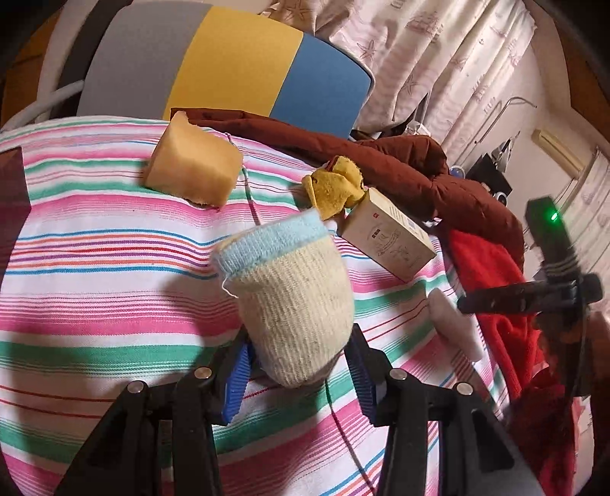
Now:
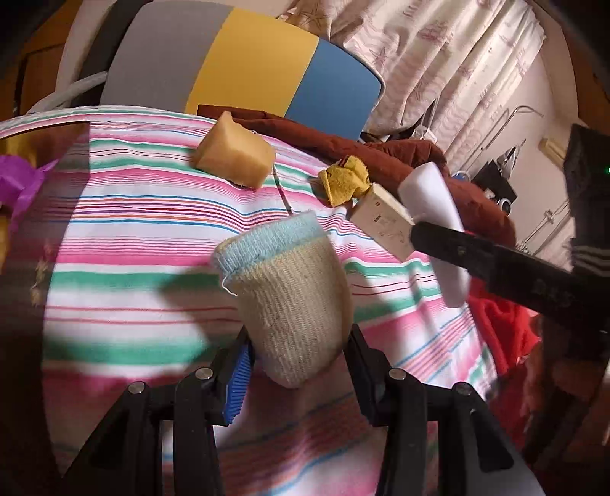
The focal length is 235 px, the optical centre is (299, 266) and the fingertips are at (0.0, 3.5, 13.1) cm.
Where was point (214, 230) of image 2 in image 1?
[157, 275]
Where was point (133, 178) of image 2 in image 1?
[72, 208]
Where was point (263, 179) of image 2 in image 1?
[227, 194]
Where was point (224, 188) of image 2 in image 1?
[179, 211]
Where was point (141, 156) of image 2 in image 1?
[86, 178]
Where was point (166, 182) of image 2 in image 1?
[108, 210]
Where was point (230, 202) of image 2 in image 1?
[184, 229]
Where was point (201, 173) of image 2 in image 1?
[151, 193]
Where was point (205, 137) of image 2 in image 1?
[157, 145]
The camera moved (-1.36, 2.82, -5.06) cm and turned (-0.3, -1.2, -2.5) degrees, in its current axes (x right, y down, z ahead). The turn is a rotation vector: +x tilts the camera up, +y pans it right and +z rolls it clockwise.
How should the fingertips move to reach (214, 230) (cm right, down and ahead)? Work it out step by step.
In image 1: (157, 275)
Lens distortion: too large to triangulate
Estimated depth ≈ 16.6 cm
Right of the camera ≈ -6.4 cm
Down from the camera ≈ -2.7 cm
From the fingertips = (right, down, depth) - fingertips = (-6.4, -2.7, 16.6) - (0.0, 3.5, 13.1) = (-6.4, -6.2, 3.5) cm
Between the fingers? no
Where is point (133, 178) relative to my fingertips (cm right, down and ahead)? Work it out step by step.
In image 1: (72, 208)
Lens distortion: too large to triangulate
Estimated depth ≈ 15.6 cm
Right of the camera ≈ -14.5 cm
Down from the camera ≈ -7.7 cm
From the fingertips = (right, down, depth) - fingertips = (-14.5, -7.7, 15.6) - (0.0, 3.5, 13.1) = (-14.5, -11.2, 2.5) cm
Between the fingers? no
